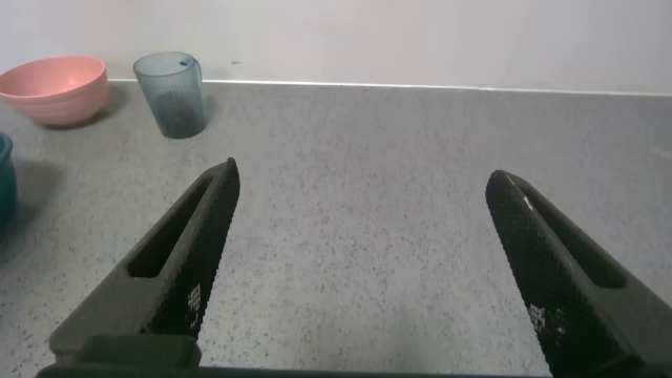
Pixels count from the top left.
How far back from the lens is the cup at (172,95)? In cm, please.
49.0 cm.
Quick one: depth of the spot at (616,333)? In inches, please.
Depth: 2.6 in.
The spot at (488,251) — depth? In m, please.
Maybe 0.400 m.
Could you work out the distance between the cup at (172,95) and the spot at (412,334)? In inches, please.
~17.5 in
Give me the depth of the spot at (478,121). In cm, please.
The spot at (478,121) sits about 61.5 cm away.
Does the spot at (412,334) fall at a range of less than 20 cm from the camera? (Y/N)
N
